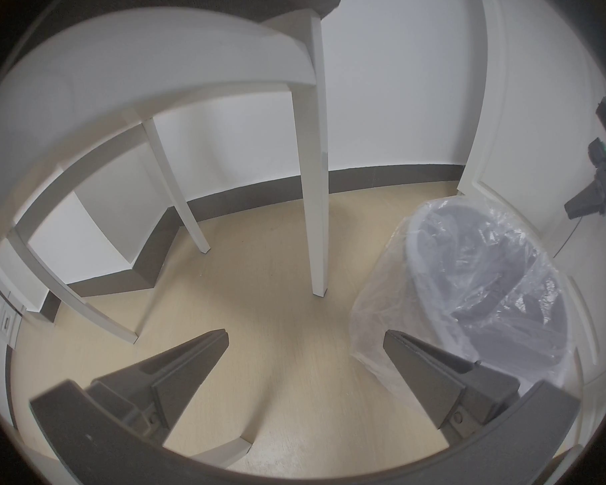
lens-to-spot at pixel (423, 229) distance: 6 inches
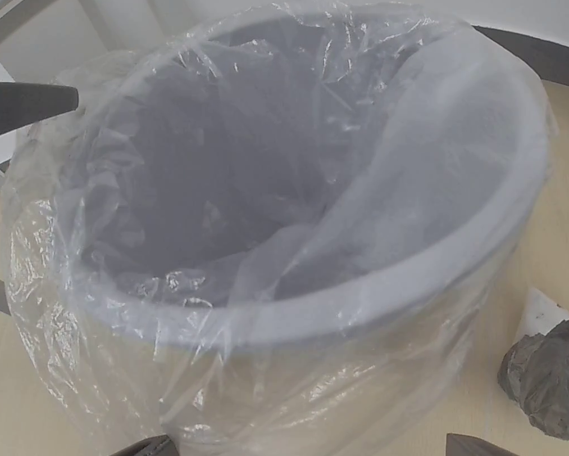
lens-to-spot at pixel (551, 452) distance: 6 inches
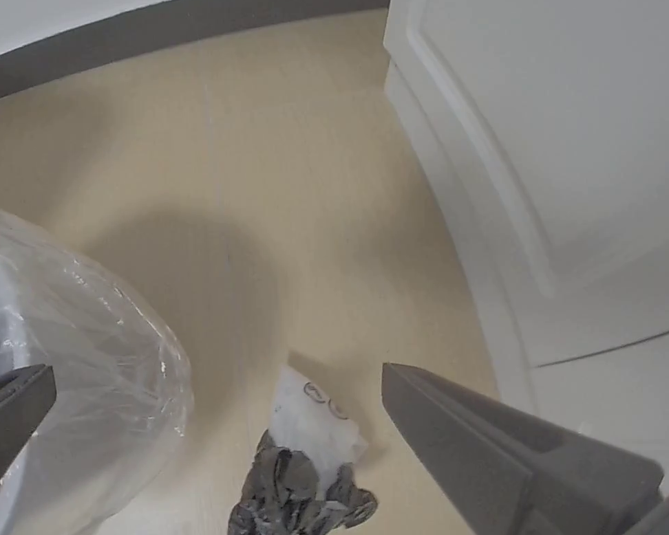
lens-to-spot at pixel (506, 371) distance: 15 inches
